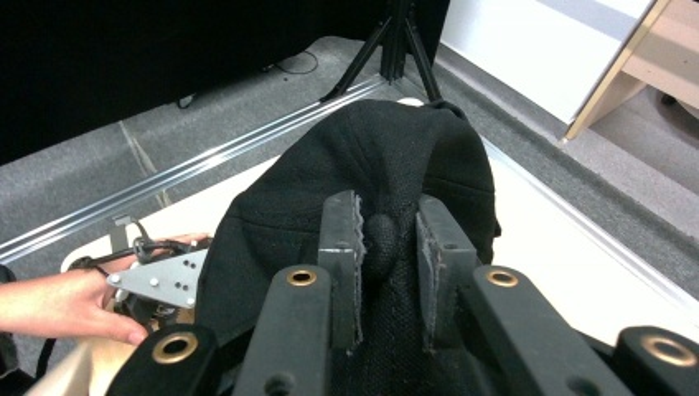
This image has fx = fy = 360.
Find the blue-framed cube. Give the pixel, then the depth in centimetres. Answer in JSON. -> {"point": null, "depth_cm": null}
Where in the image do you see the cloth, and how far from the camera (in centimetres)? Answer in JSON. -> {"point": [386, 240], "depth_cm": 9.8}
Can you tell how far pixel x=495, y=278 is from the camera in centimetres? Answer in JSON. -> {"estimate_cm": 7.1}
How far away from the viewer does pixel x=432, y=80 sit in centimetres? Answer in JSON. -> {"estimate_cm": 142.2}
